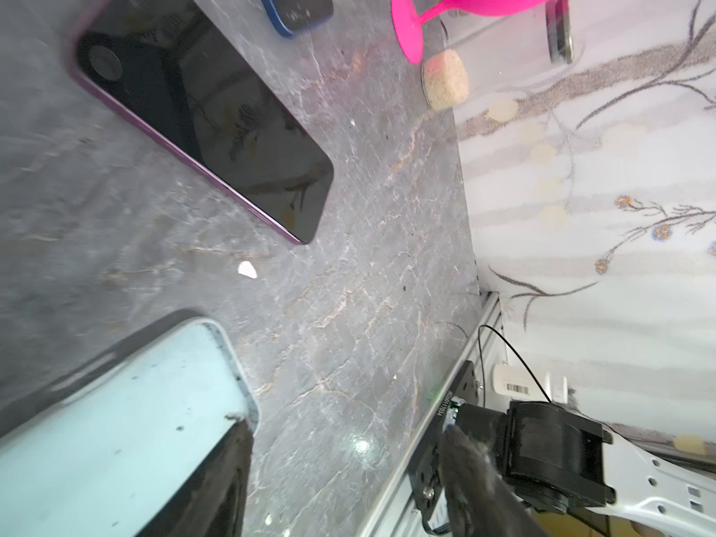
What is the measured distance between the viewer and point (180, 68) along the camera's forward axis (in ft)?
0.476

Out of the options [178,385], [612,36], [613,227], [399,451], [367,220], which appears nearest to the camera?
[178,385]

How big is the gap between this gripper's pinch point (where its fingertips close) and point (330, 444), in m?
0.158

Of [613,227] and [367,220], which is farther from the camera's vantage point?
[613,227]

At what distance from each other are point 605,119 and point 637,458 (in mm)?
419

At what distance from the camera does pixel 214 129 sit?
0.158 m

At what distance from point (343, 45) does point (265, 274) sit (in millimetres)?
206

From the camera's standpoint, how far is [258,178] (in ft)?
0.590

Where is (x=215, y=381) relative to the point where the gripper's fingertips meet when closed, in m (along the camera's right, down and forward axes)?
(-0.073, 0.008, 0.065)

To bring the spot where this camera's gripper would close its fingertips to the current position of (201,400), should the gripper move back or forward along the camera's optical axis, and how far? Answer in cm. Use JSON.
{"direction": "forward", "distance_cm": 6.0}

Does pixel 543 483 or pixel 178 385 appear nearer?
pixel 178 385

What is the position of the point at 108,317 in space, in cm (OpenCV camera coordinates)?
(-10.9, 2.0, 12.6)

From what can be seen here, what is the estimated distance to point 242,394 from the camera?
173mm

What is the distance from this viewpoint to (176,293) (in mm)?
148

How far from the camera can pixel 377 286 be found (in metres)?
0.290

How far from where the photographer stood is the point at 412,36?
0.365 meters

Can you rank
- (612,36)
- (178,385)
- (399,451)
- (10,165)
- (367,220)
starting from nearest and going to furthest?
(10,165) → (178,385) → (367,220) → (399,451) → (612,36)

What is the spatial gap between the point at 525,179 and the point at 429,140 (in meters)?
0.240

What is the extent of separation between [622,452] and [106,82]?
1.490 ft

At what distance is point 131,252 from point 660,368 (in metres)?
0.740

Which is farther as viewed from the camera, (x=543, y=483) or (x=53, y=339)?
(x=543, y=483)

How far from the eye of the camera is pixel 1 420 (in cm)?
10.2

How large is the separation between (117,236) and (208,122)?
0.231 feet

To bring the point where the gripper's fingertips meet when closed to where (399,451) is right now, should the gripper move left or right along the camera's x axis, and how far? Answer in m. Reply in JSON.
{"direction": "right", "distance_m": 0.046}

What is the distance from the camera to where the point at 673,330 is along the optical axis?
1.627ft

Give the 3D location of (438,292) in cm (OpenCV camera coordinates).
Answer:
(10.7, 3.0, 40.3)

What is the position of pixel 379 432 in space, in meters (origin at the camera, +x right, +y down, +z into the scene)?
(0.020, 0.143, 0.283)
